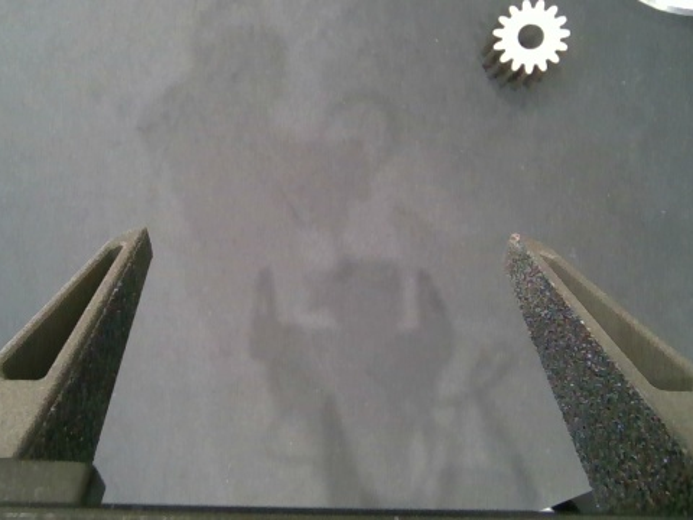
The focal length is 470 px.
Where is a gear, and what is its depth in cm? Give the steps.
Position in the image: (524, 45)
Opposite edges: (495, 29), (558, 55)
Span in pixels = sqrt((558 - 495)^2 + (55 - 29)^2) = 68 px
Physical span ≈ 3.9 cm
Depth = focal length * physical span / span in pixels = 470 * 3.9 / 68 = 27.0 cm
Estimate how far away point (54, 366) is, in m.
0.08
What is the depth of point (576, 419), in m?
0.09
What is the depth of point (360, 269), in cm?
31.1
